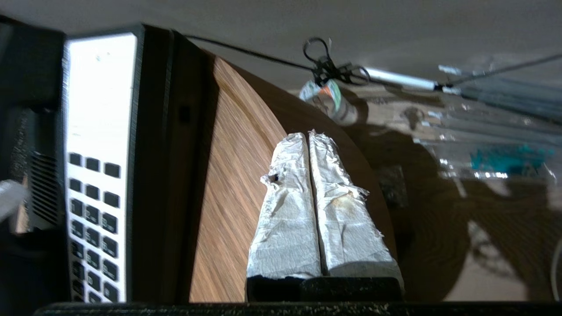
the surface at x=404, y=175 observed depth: 67 centimetres.
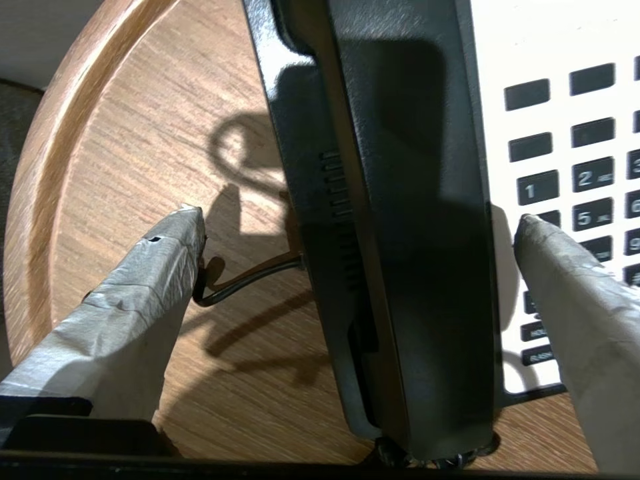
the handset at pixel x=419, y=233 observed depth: 12 centimetres.
